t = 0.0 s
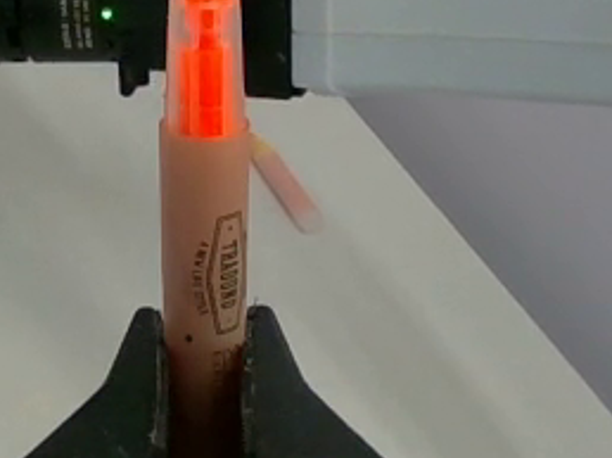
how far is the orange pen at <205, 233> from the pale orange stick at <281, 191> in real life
approx. 61.9 centimeters

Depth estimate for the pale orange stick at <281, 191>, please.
approx. 73.0 centimeters

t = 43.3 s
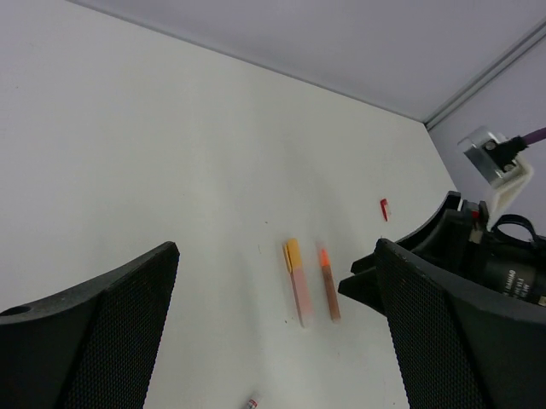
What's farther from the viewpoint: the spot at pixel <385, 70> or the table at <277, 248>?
the spot at pixel <385, 70>

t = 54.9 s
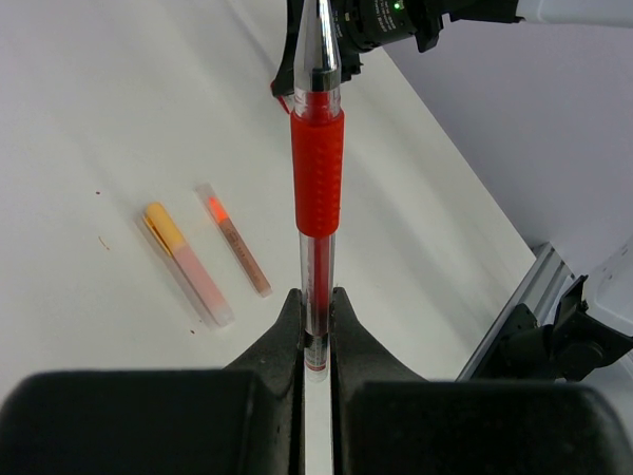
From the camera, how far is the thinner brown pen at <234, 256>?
approx. 38.0 centimeters

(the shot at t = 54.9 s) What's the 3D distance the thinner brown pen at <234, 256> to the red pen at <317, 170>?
approx. 30.2 centimeters

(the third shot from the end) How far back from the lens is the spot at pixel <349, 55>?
approx. 37.3 centimeters

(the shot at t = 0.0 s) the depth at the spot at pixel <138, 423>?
approx. 9.8 centimeters

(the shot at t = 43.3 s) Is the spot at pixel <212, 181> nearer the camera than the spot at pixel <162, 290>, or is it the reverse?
the spot at pixel <162, 290>

